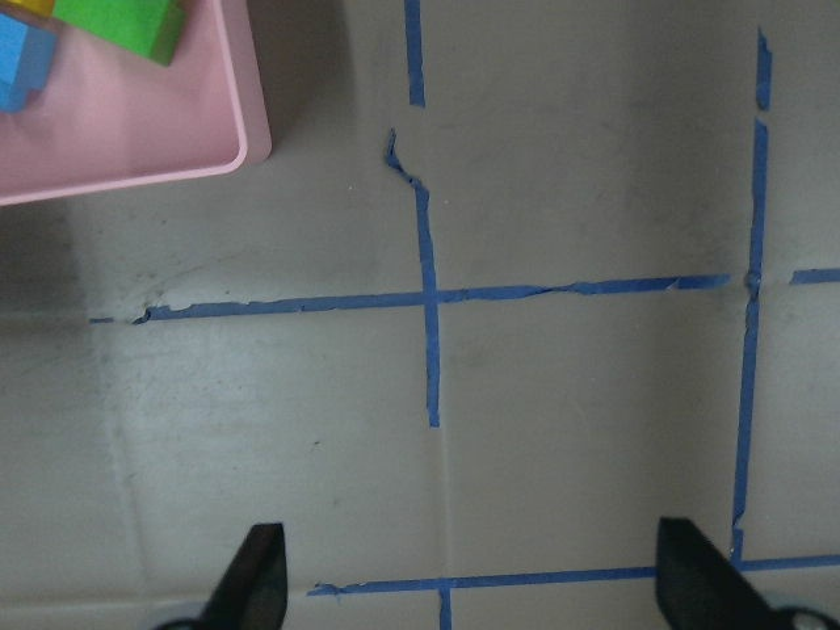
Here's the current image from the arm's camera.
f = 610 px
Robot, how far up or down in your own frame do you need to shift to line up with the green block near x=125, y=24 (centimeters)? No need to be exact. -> Move 21 cm up.
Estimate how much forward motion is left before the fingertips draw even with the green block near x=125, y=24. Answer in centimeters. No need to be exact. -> About 24 cm, forward only.
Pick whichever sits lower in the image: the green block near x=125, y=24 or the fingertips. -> The fingertips are lower in the image.
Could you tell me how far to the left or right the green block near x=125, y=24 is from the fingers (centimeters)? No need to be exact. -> Maybe 20 cm left.
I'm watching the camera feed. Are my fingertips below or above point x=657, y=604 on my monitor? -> In the frame, the fingertips are above point x=657, y=604.
